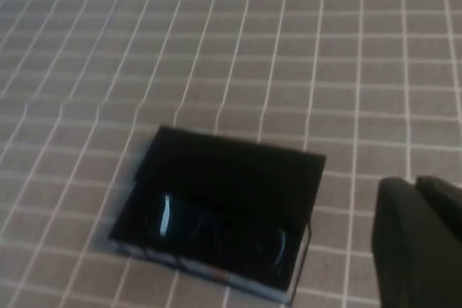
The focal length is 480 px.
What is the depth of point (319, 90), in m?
0.523
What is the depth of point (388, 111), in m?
0.490
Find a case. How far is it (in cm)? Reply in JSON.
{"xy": [235, 168], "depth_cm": 43.8}
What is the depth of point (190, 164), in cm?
45.0
